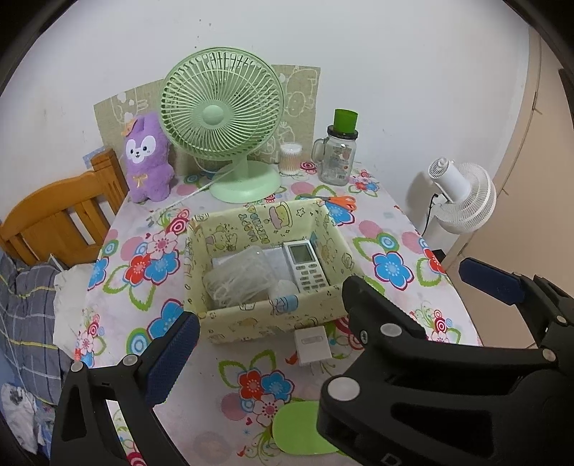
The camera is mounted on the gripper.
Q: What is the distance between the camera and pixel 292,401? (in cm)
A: 22.3 cm.
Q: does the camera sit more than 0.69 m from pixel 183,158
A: No.
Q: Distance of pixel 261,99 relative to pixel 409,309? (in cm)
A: 40.2 cm.
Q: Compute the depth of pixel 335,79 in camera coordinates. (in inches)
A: 17.0 in.
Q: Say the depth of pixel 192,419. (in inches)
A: 7.6 in.
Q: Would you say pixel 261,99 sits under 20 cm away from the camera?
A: No.
